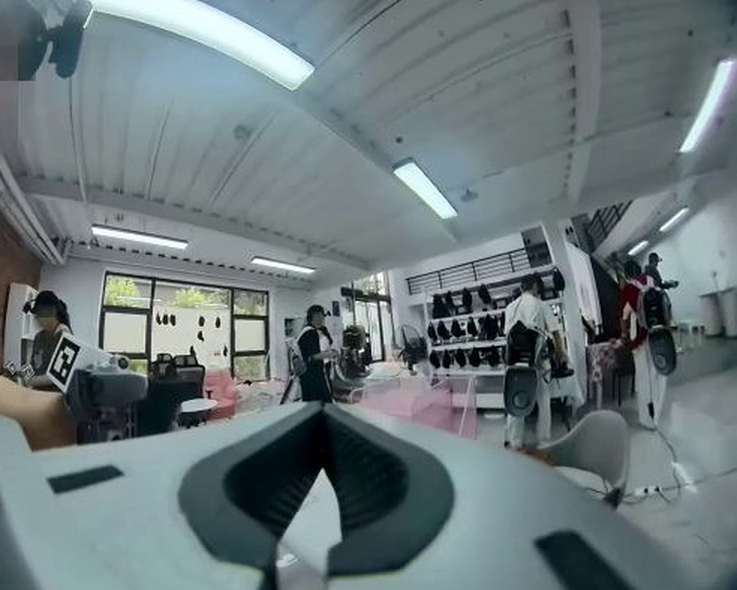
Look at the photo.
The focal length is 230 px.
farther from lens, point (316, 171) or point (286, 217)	point (286, 217)
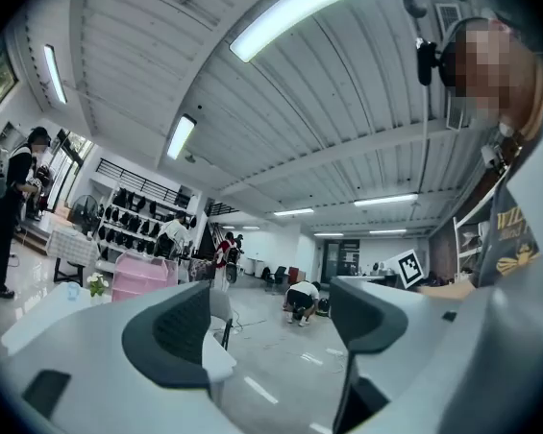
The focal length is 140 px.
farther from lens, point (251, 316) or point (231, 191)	point (231, 191)
